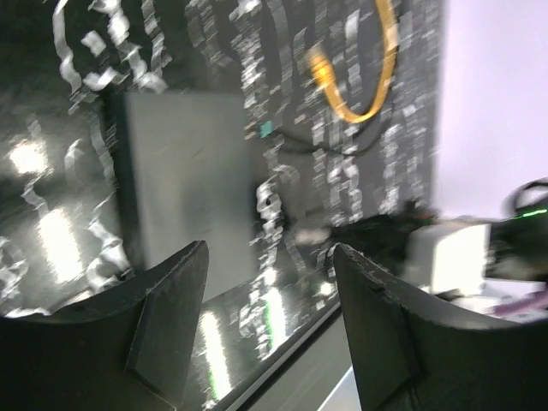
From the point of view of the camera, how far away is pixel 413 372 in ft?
0.216

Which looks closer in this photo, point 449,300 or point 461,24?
point 449,300

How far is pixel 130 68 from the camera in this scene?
0.716ft

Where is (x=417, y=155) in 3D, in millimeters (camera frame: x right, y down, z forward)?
(286, -107, 668)

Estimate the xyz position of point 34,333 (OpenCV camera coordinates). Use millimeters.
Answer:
(-33, 17, 45)

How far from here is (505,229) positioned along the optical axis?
27.5 cm

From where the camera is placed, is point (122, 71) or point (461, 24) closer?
point (122, 71)

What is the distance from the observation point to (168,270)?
10.5 cm

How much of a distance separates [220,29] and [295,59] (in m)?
0.100

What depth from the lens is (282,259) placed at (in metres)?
0.376

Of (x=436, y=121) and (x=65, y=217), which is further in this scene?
(x=436, y=121)

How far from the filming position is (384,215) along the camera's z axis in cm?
37.0

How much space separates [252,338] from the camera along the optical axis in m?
0.357

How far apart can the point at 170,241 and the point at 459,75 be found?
74.6 centimetres

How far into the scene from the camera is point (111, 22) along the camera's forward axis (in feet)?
0.672

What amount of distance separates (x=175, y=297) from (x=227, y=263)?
175 millimetres

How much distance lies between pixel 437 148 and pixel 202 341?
0.686 metres

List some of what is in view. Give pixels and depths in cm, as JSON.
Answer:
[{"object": "box", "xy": [184, 180], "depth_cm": 23.3}]
